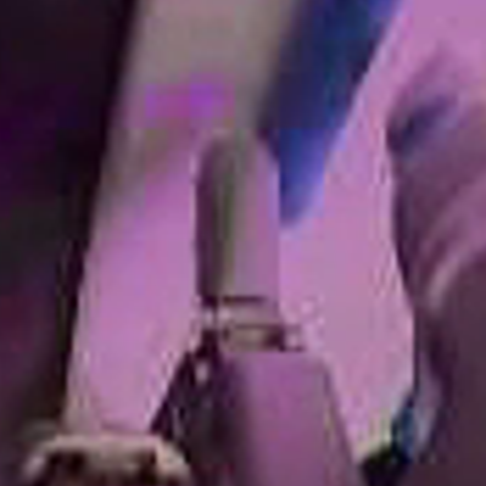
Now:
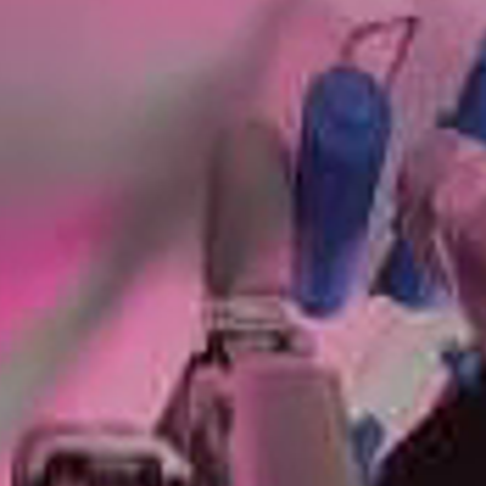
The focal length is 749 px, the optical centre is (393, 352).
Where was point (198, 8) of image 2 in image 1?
out of view
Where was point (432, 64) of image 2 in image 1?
out of view
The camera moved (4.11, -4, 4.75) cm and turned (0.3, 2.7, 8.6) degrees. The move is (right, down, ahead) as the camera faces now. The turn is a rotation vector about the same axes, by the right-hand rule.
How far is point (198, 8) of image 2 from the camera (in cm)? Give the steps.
Same point in image 1: out of view, so can't triangulate
Estimated depth ≈ 10.2 cm
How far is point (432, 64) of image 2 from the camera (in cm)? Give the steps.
Same point in image 1: out of view, so can't triangulate
Estimated depth ≈ 14.2 cm
